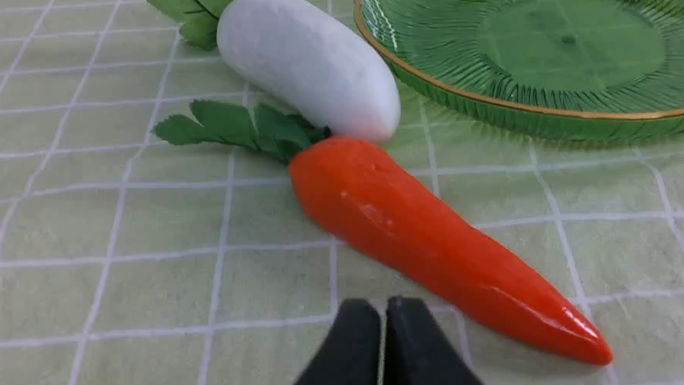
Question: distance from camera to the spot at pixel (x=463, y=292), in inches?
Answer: 10.0 inches

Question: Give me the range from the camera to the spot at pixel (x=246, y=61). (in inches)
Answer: 12.9 inches

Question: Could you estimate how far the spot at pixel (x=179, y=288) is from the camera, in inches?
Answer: 11.2 inches

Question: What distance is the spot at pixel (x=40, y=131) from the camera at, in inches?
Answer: 14.5 inches

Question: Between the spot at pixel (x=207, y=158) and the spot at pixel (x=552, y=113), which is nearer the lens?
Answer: The spot at pixel (x=552, y=113)

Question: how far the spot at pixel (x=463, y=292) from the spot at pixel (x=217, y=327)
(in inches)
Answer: 3.7 inches

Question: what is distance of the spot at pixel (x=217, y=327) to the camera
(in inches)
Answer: 10.6 inches

